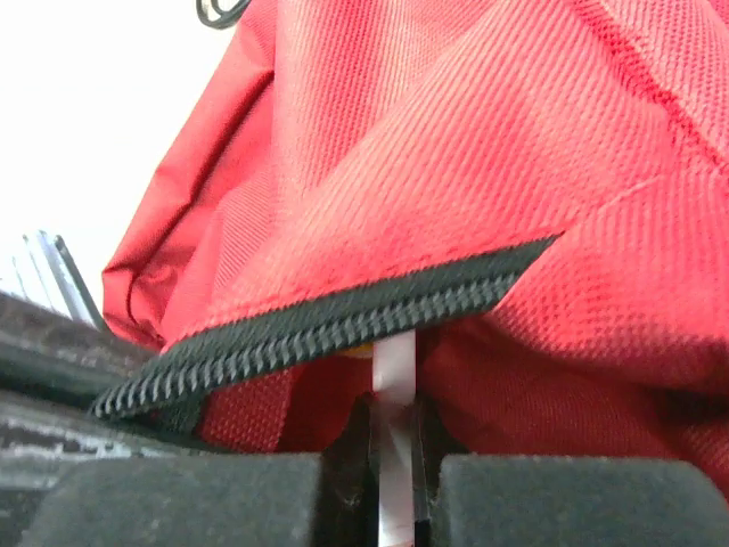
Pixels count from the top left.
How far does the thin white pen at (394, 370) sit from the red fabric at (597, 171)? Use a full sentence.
The distance separating the red fabric at (597, 171) and the thin white pen at (394, 370) is roughly 71 millimeters.
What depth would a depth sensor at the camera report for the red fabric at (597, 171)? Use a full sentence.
The red fabric at (597, 171) lies at roughly 59 millimeters from the camera.
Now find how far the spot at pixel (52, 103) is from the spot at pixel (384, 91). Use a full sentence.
The distance of the spot at pixel (384, 91) from the spot at pixel (52, 103) is about 564 millimeters.
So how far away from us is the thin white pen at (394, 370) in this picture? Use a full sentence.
The depth of the thin white pen at (394, 370) is 116 millimeters.
